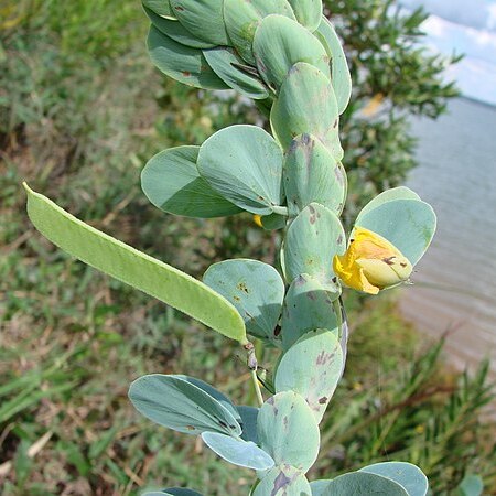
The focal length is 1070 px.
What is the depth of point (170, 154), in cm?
26.9
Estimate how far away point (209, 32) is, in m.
0.260
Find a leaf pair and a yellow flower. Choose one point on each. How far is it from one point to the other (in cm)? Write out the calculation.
Leaf pair: at (201, 416), depth ~ 24.4 cm
Yellow flower: at (372, 262), depth ~ 23.7 cm
Gap in the image plane ~ 5.1 cm
Depth gap = 24.4 - 23.7 = 0.7 cm
Straight-line distance = sqrt(gap in the image plane**2 + depth gap**2) = sqrt(5.1**2 + 0.7**2) = 5.1 cm
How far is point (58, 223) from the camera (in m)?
0.214
